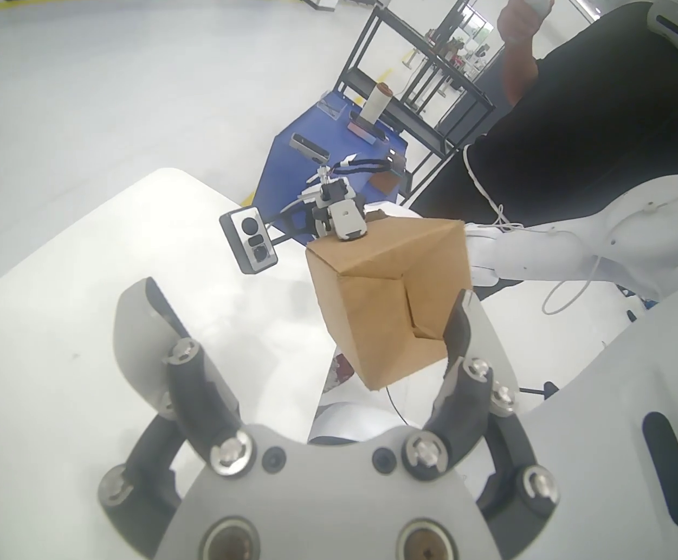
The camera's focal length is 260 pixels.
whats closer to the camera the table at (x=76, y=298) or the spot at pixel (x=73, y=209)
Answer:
table at (x=76, y=298)
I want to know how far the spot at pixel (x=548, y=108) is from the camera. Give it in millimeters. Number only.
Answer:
522
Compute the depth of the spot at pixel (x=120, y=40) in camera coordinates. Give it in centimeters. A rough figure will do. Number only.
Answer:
179
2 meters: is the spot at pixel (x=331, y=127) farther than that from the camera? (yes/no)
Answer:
No
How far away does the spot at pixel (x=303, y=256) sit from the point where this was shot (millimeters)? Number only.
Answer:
717
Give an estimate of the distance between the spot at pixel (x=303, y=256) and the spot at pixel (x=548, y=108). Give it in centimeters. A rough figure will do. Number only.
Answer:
65
